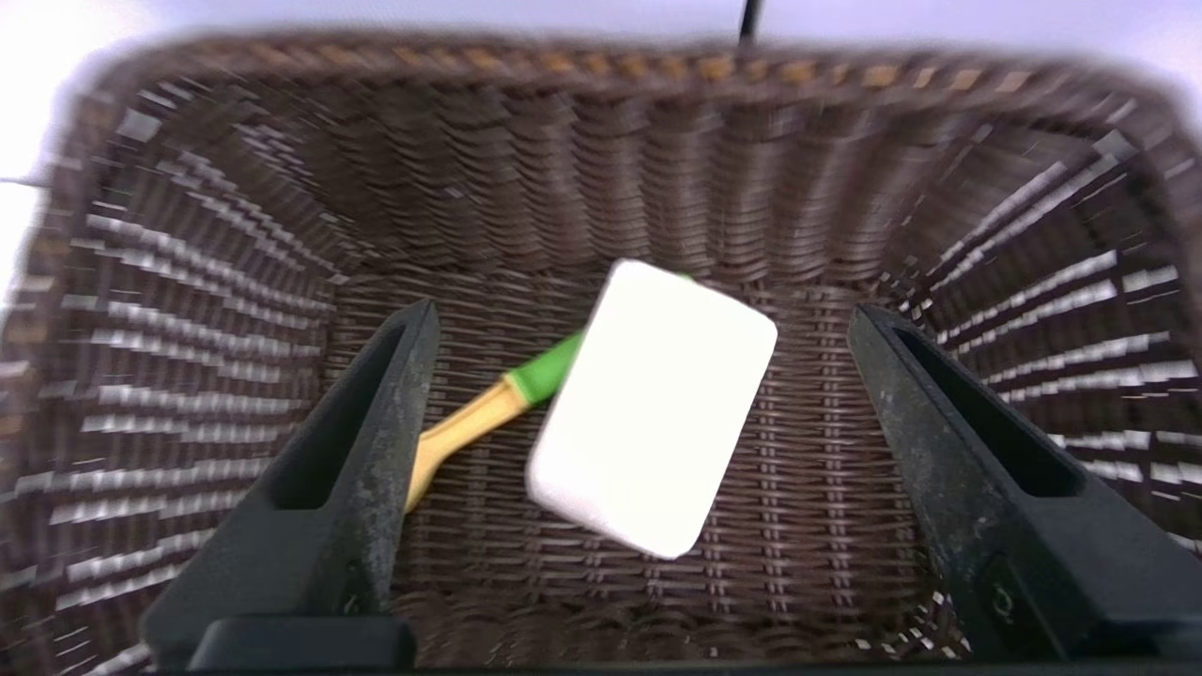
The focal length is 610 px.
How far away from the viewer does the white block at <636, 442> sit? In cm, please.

About 19.5 cm.

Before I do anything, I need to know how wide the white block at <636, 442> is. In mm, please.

About 59 mm.

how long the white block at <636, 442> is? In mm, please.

About 88 mm.

